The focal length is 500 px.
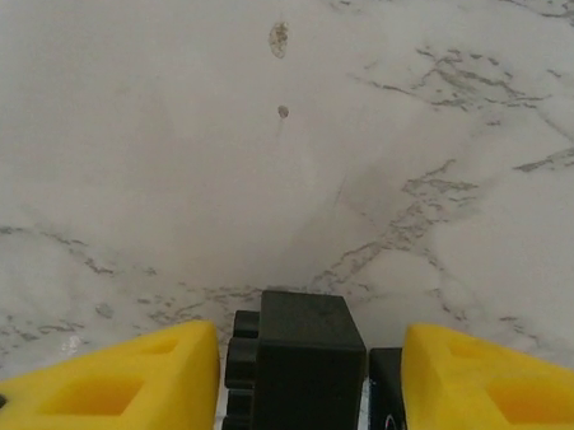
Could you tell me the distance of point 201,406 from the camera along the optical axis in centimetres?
8.4

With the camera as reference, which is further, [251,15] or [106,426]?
[251,15]

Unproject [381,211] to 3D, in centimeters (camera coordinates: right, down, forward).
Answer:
(2.2, -0.1, 11.6)

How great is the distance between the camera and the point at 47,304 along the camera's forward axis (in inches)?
4.60

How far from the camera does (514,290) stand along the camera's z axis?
0.392 ft

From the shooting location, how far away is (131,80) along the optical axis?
11.0cm

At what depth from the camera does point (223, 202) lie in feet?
0.376

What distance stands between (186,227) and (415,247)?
0.054 metres

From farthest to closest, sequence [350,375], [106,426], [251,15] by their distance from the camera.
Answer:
[251,15], [350,375], [106,426]

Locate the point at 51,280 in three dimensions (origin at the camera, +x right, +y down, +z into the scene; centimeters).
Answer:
(-5.4, 1.5, 11.6)

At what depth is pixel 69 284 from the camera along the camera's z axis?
116 mm

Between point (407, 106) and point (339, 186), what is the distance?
0.024 metres

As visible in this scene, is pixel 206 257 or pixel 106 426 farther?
pixel 206 257

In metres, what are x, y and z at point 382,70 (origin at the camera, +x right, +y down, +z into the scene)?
(0.022, -0.033, 0.111)

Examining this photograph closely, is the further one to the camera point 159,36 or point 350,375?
point 159,36

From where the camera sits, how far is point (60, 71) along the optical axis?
11.0 centimetres

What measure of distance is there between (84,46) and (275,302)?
70 millimetres

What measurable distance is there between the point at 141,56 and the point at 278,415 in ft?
0.260

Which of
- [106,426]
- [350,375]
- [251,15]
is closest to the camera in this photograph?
[106,426]

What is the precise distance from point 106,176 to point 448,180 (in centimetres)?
7.9

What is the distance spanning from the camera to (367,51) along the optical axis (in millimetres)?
111

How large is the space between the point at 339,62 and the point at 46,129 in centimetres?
6.7

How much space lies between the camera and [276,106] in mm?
112
